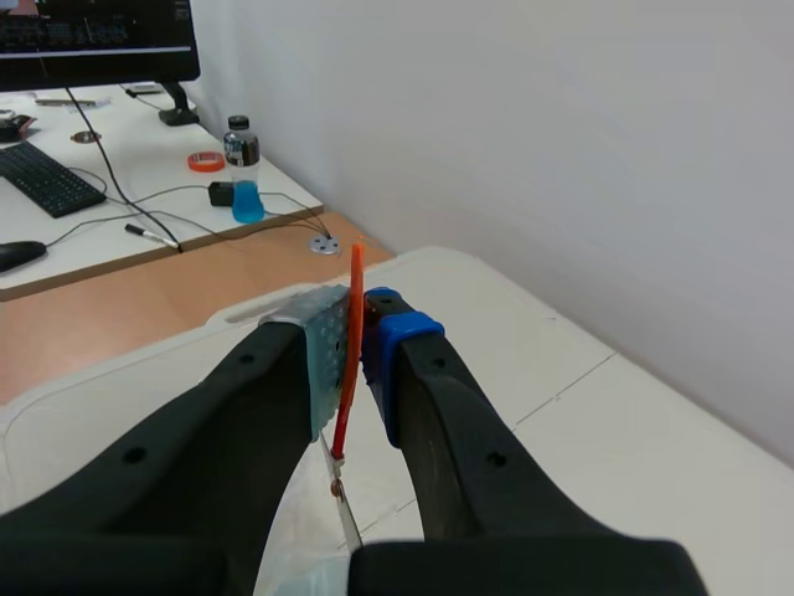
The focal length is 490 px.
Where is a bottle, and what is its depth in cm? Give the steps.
Location: (241, 143)
Opposite edges: (238, 115), (248, 223)
Size in the image = sqrt((248 - 238)**2 + (223 - 115)**2) = 108 px
Actual size ~ 22.7 cm
Depth = focal length * actual size / size in the image = 490 * 22.7 / 108 = 103.0 cm
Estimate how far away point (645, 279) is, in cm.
62.1
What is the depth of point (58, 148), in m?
1.268
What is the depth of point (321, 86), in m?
1.023
